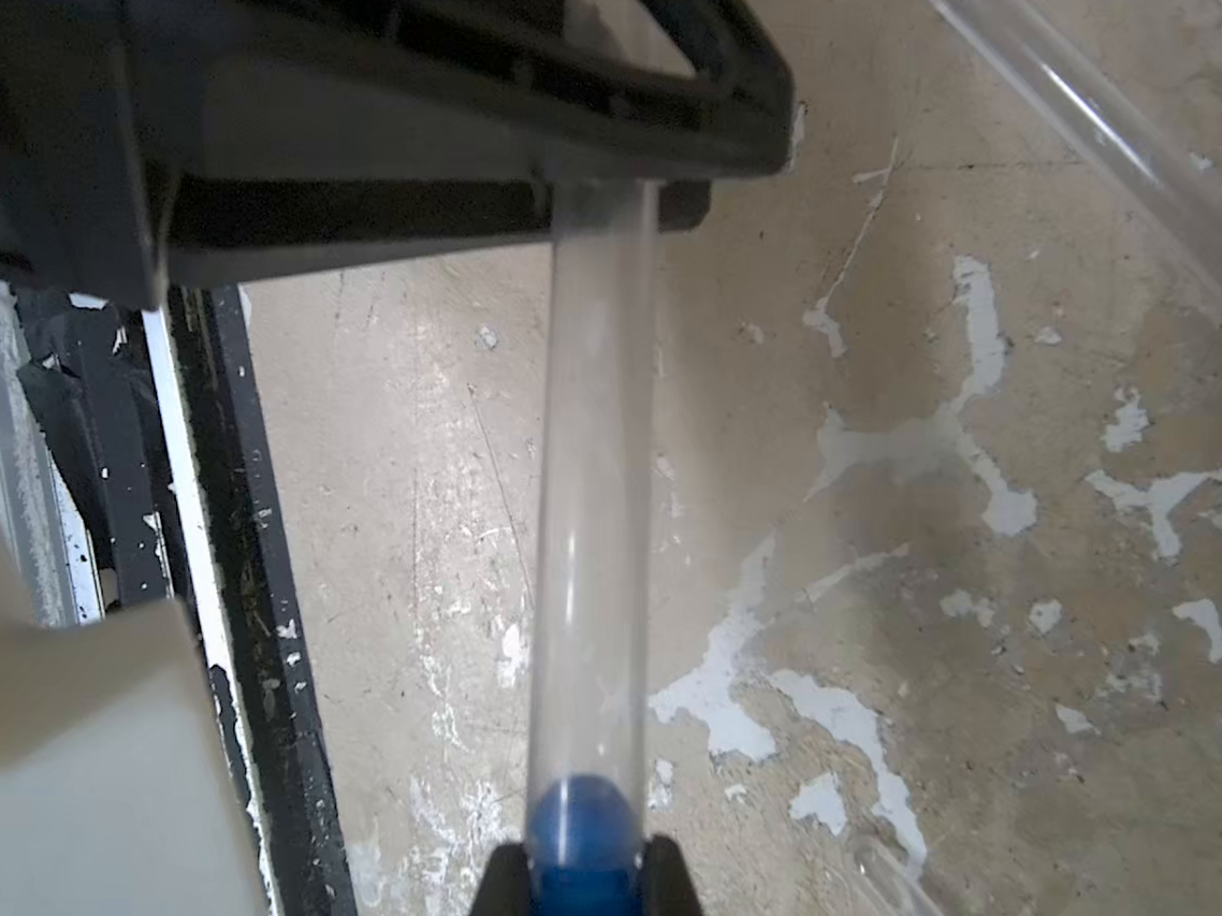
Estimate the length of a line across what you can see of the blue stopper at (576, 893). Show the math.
Actual size: about 1.3 cm
Edge pixels: (533, 893), (641, 893)
Size in pixels = 641 - 533 = 108 px
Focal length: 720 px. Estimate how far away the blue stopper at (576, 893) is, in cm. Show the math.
Depth = focal length * actual size / size in pixels = 720 * 1.3 / 108 = 8.7 cm
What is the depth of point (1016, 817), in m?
0.20
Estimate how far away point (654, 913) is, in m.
0.08
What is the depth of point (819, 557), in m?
0.21
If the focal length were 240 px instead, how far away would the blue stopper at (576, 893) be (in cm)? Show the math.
Depth = focal length * actual size / size in pixels = 240 * 1.3 / 108 = 2.9 cm
